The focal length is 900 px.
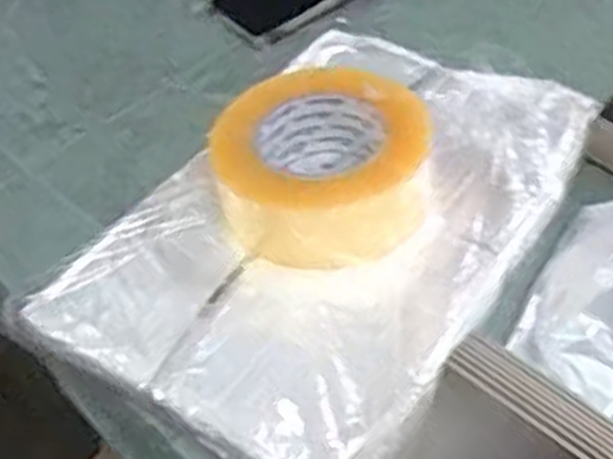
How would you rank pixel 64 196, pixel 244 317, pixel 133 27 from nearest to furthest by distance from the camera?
pixel 244 317
pixel 64 196
pixel 133 27

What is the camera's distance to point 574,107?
1.951 ft

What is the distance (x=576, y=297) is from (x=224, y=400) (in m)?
0.197

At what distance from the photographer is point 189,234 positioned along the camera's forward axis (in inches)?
22.38

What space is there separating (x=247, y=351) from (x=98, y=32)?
390 millimetres

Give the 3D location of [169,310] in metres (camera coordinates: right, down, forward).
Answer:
(-0.077, 0.046, 0.523)

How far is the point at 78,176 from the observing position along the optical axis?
66.5 centimetres

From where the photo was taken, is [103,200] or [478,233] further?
[103,200]

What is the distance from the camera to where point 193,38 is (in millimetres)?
737

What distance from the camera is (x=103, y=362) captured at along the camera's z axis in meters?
0.510

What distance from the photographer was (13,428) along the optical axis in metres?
1.602

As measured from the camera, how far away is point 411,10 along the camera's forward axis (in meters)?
0.733

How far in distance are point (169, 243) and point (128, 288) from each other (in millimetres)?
41

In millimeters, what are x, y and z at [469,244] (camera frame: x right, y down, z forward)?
(94, 9, 514)

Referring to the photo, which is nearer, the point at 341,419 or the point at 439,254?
the point at 341,419

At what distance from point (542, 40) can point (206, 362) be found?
0.392 metres

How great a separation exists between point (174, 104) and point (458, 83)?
22.0cm

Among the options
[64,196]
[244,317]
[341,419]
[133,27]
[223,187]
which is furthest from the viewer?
[133,27]

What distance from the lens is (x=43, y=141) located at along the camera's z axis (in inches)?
26.79

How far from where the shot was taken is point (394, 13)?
2.407 feet

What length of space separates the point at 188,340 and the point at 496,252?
0.181 meters

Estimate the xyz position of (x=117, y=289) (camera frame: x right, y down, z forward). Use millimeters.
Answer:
(-109, 34, 540)

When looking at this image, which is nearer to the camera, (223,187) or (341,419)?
(341,419)
